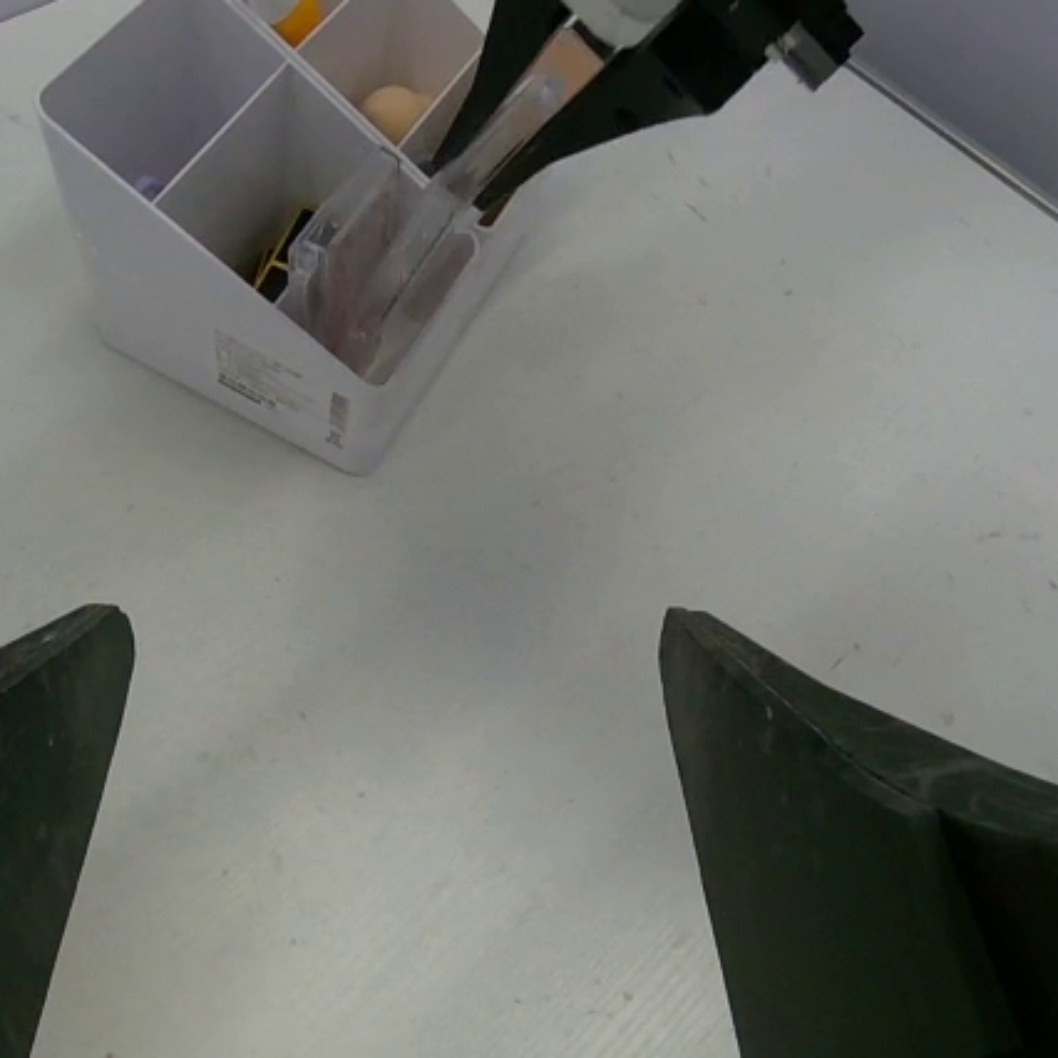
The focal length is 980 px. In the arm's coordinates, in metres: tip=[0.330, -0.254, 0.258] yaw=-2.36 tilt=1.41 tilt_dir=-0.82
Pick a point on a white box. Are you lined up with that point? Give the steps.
White box: at (192, 100)
Where the gripper would land if it went straight down: (312, 894)
Offset right in the image ≈ -0.073 m
Offset up in the image ≈ 0.294 m
Image right, in the arm's axes = (cos(yaw), sin(yaw)) = (cos(-2.36), sin(-2.36)) = (-0.710, -0.704)
Image up, in the arm's axes = (-sin(yaw), cos(yaw)) = (0.704, -0.710)
Move = offset right × image right + offset up × image up = -0.073 × (-0.710, -0.704) + 0.294 × (0.704, -0.710) = (0.259, -0.157) m
Target = tip + move = (0.330, -0.254) + (0.259, -0.157) = (0.589, -0.411) m
Length of the move = √(0.259² + (-0.157)²) = 0.303 m
Lined up (within 0.02 m)? 0.303 ≥ 0.02, so no
